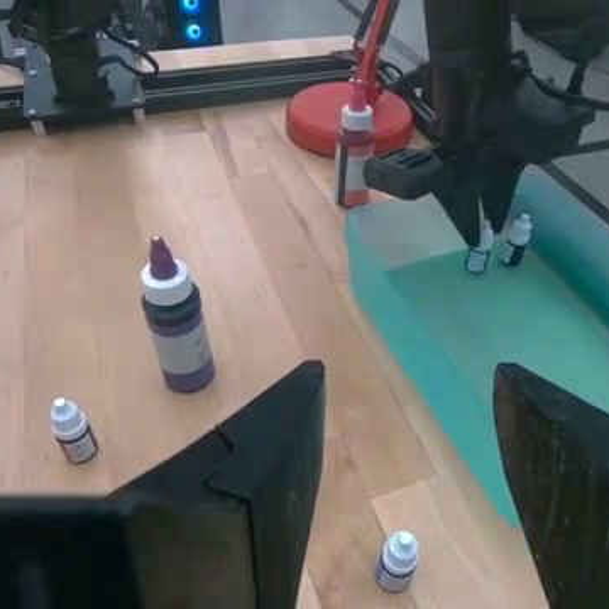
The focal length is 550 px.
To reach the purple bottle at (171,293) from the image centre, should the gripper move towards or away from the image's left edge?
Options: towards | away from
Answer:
towards
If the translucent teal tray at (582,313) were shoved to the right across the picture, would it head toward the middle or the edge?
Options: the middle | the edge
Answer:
the edge
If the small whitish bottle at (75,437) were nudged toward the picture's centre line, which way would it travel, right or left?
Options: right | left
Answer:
right
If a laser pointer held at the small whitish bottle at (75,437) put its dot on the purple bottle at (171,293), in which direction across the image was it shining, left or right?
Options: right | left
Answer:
right
